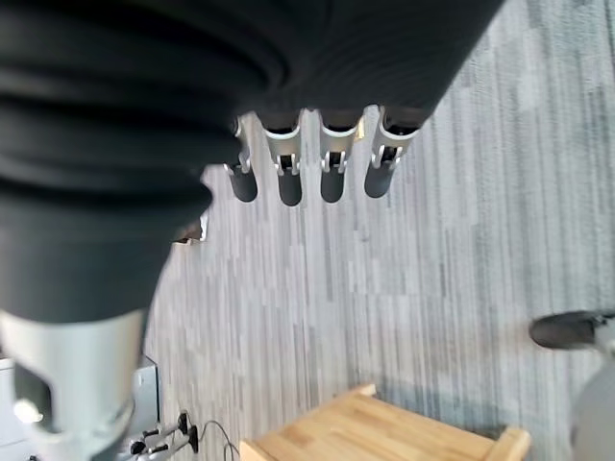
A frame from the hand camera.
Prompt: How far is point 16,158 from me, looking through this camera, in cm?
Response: 5.0cm.

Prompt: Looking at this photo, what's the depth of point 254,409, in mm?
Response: 1302mm.

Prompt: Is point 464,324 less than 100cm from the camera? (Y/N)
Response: Y.

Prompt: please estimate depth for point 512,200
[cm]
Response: 58.7cm.

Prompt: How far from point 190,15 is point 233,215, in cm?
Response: 134.0cm.

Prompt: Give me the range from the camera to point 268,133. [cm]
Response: 13.2cm.

